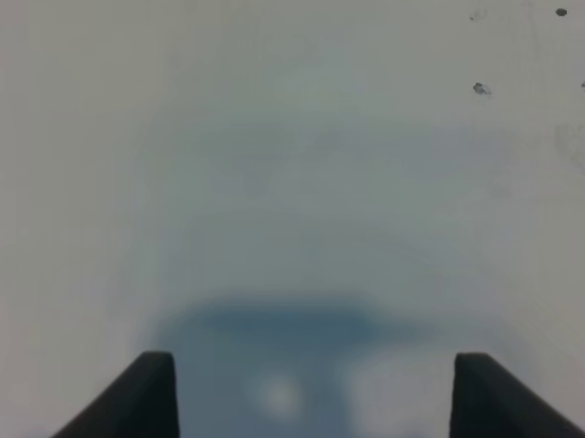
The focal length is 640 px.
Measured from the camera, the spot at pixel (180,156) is 36.7 cm away.
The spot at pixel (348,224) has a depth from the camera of 35.1 cm.
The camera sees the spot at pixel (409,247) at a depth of 34.6 cm.
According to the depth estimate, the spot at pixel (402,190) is 36.5 cm from the camera.
